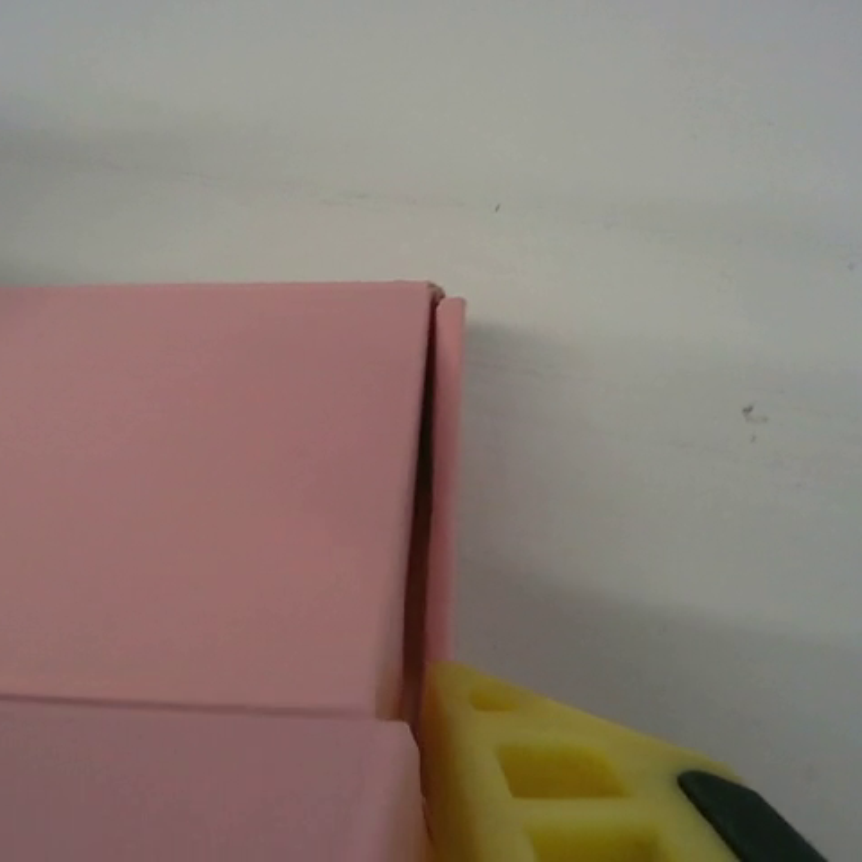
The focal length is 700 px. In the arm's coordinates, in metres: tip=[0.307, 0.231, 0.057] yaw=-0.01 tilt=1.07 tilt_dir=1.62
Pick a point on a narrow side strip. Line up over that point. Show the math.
Narrow side strip: at (446, 467)
Where the gripper would land: (398, 760)
Offset right in the image ~ 0.012 m
Offset up in the image ~ 0.060 m
Image right, in the arm's axes = (cos(yaw), sin(yaw)) = (cos(-0.01), sin(-0.01)) = (1.000, -0.010)
Image up, in the arm's axes = (-sin(yaw), cos(yaw)) = (0.010, 1.000)
Move = offset right * image right + offset up * image up = 0.012 * (1.000, -0.010) + 0.060 * (0.010, 1.000) = (0.013, 0.060) m
Target = tip + move = (0.307, 0.231) + (0.013, 0.060) = (0.320, 0.291) m
Length of the move = sqrt(0.013**2 + 0.060**2) = 0.061 m
Lined up before moving (within 0.02 m)? 0.061 >= 0.02, so no
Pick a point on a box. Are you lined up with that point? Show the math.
Box: at (110, 485)
Where the gripper would land: (398, 760)
Offset right in the image ~ -0.050 m
Offset up in the image ~ 0.041 m
Image right, in the arm's axes = (cos(yaw), sin(yaw)) = (cos(-0.01), sin(-0.01)) = (1.000, -0.010)
Image up, in the arm's axes = (-sin(yaw), cos(yaw)) = (0.010, 1.000)
Move = offset right * image right + offset up * image up = -0.050 * (1.000, -0.010) + 0.041 * (0.010, 1.000) = (-0.050, 0.042) m
Target = tip + move = (0.307, 0.231) + (-0.050, 0.042) = (0.257, 0.273) m
Length of the move = sqrt((-0.050)**2 + 0.042**2) = 0.065 m
Lined up (within 0.02 m)? 0.065 >= 0.02, so no
